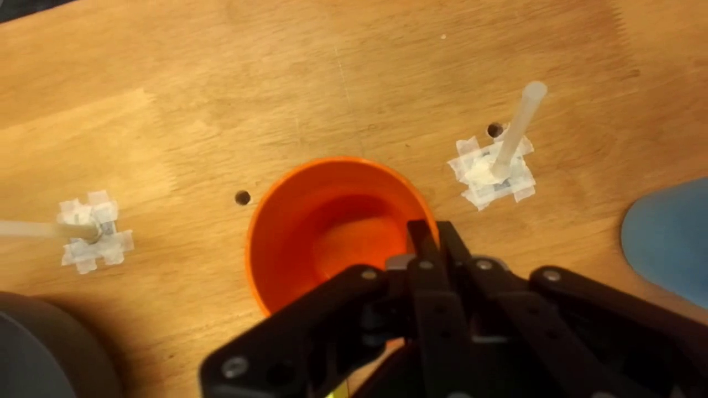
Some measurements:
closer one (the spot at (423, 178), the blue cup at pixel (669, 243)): blue cup at pixel (669, 243)
